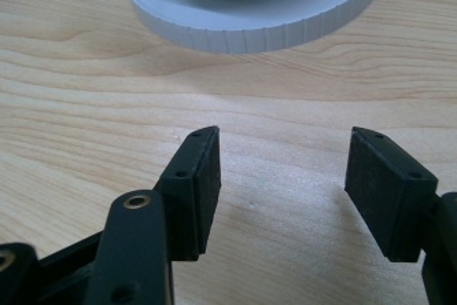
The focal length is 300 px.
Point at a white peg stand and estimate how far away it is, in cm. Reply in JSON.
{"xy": [272, 21], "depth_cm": 15.1}
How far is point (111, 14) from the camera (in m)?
0.191
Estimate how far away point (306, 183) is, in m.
0.119
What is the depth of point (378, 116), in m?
0.132
